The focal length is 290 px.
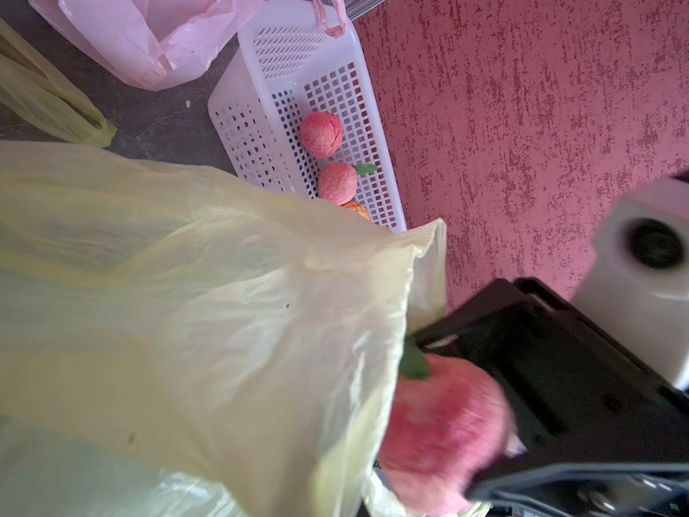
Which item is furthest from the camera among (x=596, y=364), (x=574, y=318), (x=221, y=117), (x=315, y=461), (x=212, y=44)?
(x=221, y=117)

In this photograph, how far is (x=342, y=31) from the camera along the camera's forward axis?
31.0cm

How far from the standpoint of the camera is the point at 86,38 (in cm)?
15.5

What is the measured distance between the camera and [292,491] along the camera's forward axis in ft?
0.205

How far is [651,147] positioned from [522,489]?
676 mm

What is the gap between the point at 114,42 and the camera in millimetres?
156

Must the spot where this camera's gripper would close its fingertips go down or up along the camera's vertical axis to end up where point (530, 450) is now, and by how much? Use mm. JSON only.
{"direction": "down", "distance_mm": 18}

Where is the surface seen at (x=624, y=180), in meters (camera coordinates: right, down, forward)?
(0.493, -0.131, 0.566)

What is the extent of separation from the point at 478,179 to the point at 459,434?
63.7cm

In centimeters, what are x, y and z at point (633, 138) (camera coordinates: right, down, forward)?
(49.4, -19.4, 54.9)

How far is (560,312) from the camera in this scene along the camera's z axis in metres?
0.169

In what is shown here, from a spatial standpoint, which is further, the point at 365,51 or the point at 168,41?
the point at 365,51

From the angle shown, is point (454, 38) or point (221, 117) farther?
point (454, 38)

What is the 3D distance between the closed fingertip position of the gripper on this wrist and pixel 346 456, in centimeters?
1.8

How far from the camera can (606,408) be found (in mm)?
140

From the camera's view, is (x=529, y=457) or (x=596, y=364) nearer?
(x=529, y=457)

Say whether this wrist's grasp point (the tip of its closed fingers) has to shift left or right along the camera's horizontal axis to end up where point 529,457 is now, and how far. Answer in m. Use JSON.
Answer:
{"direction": "right", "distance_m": 0.076}

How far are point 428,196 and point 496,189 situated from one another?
5.47 inches

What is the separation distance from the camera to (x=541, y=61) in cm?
57.6

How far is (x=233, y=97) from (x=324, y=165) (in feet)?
0.736

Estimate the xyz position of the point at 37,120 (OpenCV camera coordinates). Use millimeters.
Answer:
(-194, -82, 164)

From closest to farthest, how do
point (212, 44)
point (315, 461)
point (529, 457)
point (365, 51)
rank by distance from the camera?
point (315, 461)
point (529, 457)
point (212, 44)
point (365, 51)

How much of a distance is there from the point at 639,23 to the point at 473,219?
37.4cm

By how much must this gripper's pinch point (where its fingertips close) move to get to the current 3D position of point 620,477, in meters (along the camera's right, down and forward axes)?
(0.106, 0.022, 0.018)

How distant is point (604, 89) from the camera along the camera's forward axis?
21.65 inches

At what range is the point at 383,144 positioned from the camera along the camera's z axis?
1.515 feet

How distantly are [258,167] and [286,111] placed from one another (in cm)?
16.8
